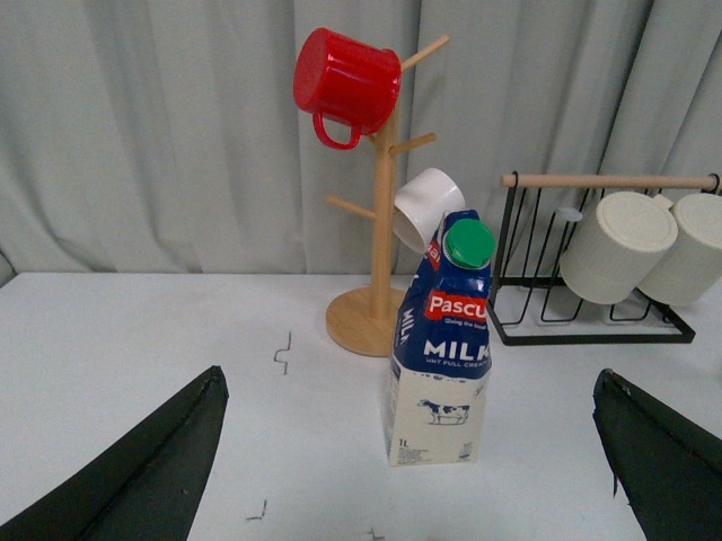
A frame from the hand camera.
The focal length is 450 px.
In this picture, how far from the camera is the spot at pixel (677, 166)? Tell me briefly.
I'd say 53 centimetres.
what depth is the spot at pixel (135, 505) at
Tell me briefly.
7 centimetres from the camera.
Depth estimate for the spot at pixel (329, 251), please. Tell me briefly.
I'd say 60 centimetres.
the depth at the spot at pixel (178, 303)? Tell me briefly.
Estimated at 57 centimetres.
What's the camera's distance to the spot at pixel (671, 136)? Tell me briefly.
51 centimetres or so.
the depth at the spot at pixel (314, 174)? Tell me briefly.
That's 52 centimetres.
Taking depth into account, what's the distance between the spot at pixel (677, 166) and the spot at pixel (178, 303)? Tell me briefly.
Close to 63 centimetres.
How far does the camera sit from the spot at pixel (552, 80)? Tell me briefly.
It's 49 centimetres away.
